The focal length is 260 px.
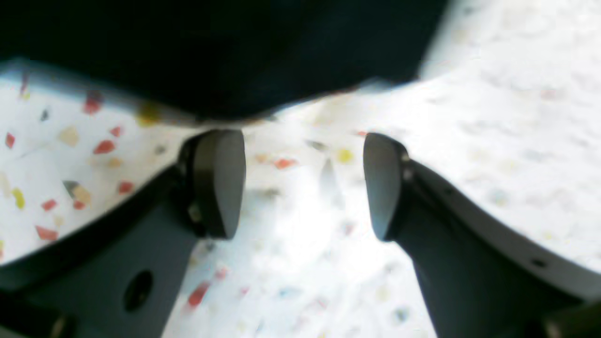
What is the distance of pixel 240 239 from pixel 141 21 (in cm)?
14.2

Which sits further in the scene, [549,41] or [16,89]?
[549,41]

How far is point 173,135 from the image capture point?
0.15m

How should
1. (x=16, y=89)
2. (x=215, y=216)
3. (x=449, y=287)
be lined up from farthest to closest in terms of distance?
1. (x=16, y=89)
2. (x=215, y=216)
3. (x=449, y=287)

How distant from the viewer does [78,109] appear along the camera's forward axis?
14.6 cm

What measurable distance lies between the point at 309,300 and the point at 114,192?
0.14m

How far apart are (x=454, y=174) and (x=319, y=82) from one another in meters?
0.12

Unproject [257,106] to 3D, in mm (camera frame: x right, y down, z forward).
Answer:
(-27, -38, 158)

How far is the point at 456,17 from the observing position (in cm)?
16.4

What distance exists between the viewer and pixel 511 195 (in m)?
0.19

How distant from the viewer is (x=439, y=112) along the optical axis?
17.3cm

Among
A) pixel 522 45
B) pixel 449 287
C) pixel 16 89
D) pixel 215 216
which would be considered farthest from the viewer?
pixel 522 45

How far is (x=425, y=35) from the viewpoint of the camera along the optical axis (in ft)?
0.54

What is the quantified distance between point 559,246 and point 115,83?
1.107ft

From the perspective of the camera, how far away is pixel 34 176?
148 mm

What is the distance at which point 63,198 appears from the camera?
0.498 ft

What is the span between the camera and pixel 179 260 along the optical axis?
8.2cm

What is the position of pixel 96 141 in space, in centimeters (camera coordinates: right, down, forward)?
(-12.0, -1.7, 15.0)

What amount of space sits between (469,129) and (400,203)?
5.23 inches

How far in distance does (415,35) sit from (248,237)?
17.0 centimetres

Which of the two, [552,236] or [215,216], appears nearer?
[215,216]

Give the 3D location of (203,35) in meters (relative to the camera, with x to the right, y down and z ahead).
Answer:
(-0.057, -0.077, 0.148)

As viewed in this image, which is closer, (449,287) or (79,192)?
(449,287)
